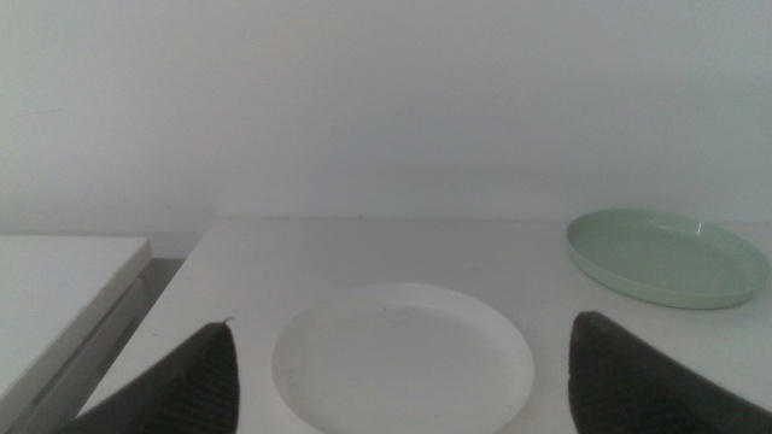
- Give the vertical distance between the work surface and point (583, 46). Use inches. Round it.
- Relative to the work surface, the height of point (583, 46) is 8 in.
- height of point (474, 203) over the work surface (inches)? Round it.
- Measured up from the work surface, point (474, 203) is at 1 in.
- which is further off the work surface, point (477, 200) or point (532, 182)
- Of point (477, 200) and point (532, 182), point (532, 182) is higher.
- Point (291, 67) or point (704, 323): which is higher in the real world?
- The one that's higher is point (291, 67).
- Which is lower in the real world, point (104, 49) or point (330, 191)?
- Of point (104, 49) and point (330, 191), point (330, 191) is lower.
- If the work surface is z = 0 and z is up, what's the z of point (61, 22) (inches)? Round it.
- Point (61, 22) is 9 in above the work surface.
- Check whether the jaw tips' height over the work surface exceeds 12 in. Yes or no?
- No
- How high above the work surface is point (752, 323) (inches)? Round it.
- Relative to the work surface, the height of point (752, 323) is 0 in.
